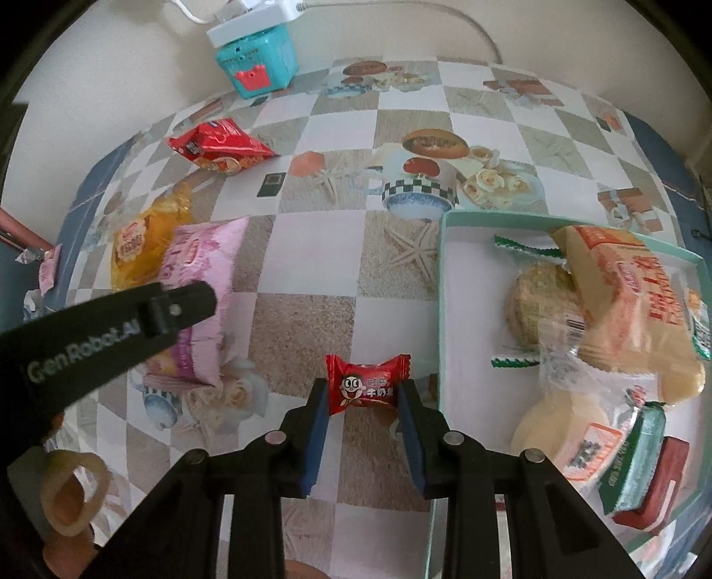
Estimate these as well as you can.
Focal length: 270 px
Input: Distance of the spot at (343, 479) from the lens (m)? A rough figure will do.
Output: 0.13 meters
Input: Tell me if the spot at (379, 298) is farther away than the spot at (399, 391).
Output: Yes
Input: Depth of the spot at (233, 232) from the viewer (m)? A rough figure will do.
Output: 0.14 meters
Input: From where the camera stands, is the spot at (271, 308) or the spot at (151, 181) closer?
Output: The spot at (271, 308)
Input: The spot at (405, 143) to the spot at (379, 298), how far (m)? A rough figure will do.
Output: 0.13 meters
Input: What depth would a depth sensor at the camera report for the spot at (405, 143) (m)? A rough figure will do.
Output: 0.18 meters
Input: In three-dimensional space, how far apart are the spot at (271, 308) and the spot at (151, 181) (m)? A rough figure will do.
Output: 0.27 meters
